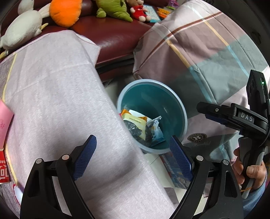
What depth does the camera see the spot at [150, 157] at?
[A] 13.9 inches
[B] 25.9 inches
[C] 7.5 inches
B
At what distance from the camera does the blue trash bin at [183, 116] appear?
[A] 8.7 inches
[B] 18.6 inches
[C] 27.3 inches
[D] 12.7 inches
D
how far away is the pale pink cloth at [59, 109] from the blue trash bin at [183, 116]
[A] 19.8 inches
[B] 13.7 inches
B
Check if the dark red sofa at [109, 35] is closer to camera than the pale pink cloth at [59, 109].
[A] No
[B] Yes
A
quick q: the spot at [142, 128] under 6 inches from the cam?
[A] Yes
[B] No
B
Tell me if the spot at [113, 70] is beyond 20 inches from the camera.
[A] No
[B] Yes
B
